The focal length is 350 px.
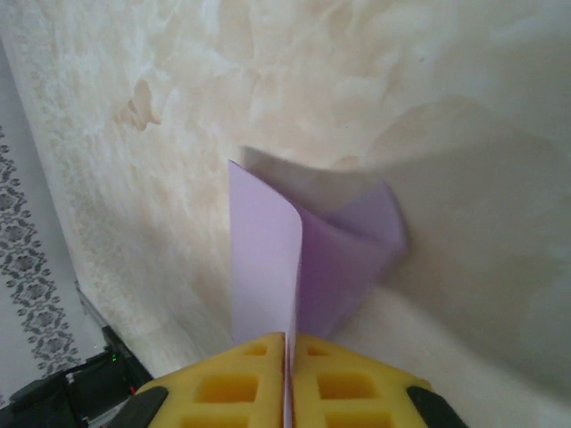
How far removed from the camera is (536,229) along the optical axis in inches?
2.86

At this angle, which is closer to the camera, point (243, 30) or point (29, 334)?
point (243, 30)

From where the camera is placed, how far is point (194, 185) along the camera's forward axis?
7.29 inches

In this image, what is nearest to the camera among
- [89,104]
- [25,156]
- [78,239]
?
[89,104]

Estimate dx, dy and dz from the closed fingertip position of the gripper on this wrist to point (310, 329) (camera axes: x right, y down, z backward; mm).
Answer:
(9, 9, -47)

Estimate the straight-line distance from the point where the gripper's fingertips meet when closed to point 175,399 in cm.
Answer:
3.8

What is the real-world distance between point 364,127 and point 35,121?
597 millimetres

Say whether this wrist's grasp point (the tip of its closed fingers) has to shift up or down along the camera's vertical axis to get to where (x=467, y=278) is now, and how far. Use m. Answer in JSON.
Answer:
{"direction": "up", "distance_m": 0.020}

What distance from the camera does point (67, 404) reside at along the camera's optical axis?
0.405 metres

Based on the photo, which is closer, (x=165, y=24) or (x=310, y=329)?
(x=310, y=329)

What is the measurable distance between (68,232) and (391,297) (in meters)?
0.620

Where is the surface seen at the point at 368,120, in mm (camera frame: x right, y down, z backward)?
(22, -27, -96)

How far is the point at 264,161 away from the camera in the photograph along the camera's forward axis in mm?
135

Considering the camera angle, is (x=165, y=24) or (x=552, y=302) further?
(x=165, y=24)

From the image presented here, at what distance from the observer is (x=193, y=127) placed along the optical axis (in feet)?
0.553

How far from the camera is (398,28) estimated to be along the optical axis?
82mm

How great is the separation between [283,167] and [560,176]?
82mm

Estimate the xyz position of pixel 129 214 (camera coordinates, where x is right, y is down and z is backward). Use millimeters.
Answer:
(-128, -3, -288)

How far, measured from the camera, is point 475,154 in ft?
0.254

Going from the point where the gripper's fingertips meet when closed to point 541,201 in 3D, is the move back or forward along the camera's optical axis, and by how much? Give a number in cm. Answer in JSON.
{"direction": "back", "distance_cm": 2.3}

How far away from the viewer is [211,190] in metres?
0.173

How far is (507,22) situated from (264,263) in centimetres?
11.5

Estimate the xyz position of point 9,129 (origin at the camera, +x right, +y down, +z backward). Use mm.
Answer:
(-478, -153, -601)

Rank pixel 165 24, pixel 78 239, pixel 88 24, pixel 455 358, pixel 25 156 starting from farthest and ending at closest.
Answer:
1. pixel 25 156
2. pixel 78 239
3. pixel 88 24
4. pixel 165 24
5. pixel 455 358

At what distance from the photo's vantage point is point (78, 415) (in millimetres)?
416

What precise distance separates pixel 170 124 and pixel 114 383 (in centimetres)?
40.1

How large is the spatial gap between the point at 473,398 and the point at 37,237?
75.5cm
